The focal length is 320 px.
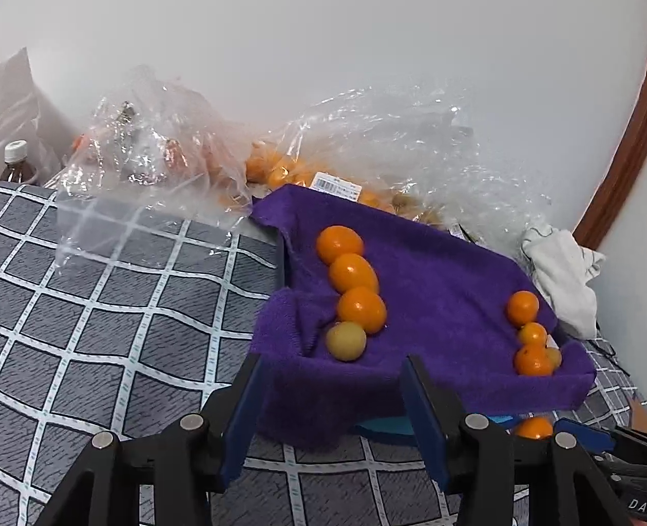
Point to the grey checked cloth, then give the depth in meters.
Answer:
(81,335), 0.135 meters

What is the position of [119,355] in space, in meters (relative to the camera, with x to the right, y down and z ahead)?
(-0.106, 0.046, 0.134)

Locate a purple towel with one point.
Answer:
(441,274)

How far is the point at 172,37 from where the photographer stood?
1.019 ft

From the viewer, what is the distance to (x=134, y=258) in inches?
7.62

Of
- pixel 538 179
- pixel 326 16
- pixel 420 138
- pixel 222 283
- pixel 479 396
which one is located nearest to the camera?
pixel 479 396

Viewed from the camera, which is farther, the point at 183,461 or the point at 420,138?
the point at 420,138

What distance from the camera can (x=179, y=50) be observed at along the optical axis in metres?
0.324

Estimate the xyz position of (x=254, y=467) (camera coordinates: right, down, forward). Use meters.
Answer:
(-0.032, 0.092, 0.119)

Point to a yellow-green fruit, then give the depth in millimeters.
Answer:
(347, 341), 183 millimeters

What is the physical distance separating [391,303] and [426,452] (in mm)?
186

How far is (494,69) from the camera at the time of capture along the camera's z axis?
1.261ft

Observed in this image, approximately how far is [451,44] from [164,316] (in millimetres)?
497

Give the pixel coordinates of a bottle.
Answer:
(17,165)

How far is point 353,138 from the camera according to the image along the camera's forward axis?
1.292ft

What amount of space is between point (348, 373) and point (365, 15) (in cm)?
43.8

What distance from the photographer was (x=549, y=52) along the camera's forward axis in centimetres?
35.8

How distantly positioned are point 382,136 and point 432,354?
0.994 ft

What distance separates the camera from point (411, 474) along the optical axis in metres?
0.141

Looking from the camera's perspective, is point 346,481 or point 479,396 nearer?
point 346,481

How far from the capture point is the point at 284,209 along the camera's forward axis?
0.832 ft
